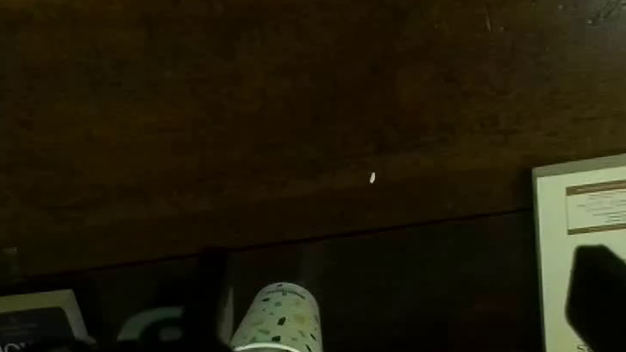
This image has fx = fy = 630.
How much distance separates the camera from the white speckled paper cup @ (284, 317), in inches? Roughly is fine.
Looks like 19 inches.
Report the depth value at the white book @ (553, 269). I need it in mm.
502 millimetres, roughly.
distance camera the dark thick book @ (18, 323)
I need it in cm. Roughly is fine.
It's 55 centimetres away.
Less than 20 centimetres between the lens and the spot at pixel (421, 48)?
no
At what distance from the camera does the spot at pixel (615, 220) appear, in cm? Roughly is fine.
That's 48 centimetres.
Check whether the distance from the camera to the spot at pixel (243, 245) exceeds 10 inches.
yes
